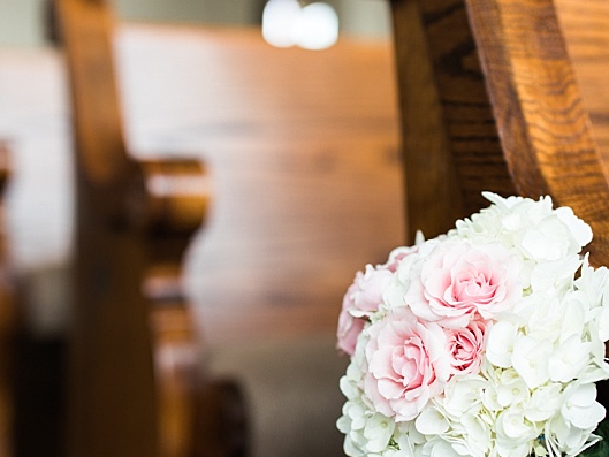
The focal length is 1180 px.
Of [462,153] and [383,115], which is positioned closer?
[462,153]

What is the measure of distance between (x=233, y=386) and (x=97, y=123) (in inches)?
20.2

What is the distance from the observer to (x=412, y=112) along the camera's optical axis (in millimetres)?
947

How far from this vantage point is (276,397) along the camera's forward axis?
4.72ft

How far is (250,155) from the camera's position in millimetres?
1905

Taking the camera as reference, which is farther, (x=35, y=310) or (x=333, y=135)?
(x=35, y=310)

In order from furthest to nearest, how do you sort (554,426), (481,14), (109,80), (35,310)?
(35,310)
(109,80)
(481,14)
(554,426)

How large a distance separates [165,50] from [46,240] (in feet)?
2.82

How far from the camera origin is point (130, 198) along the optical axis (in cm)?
155

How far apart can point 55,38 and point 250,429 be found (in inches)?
29.8

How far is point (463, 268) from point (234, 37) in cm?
132

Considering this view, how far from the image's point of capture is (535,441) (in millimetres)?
697

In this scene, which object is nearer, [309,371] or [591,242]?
[591,242]

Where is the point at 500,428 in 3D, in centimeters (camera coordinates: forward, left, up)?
(69, -11, -12)

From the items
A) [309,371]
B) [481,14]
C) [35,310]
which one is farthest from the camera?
[35,310]

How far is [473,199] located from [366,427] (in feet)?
0.65

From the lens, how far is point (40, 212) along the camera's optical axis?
2.62 meters

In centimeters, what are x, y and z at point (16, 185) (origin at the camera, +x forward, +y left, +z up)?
(257, 63, 9)

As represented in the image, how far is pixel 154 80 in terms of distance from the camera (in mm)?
1910

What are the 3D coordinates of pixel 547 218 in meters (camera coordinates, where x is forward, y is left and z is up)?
(0.72, -0.15, 0.01)

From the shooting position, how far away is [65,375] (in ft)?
9.42

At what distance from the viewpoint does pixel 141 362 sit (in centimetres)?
162

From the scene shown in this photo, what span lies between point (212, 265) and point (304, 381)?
44 cm
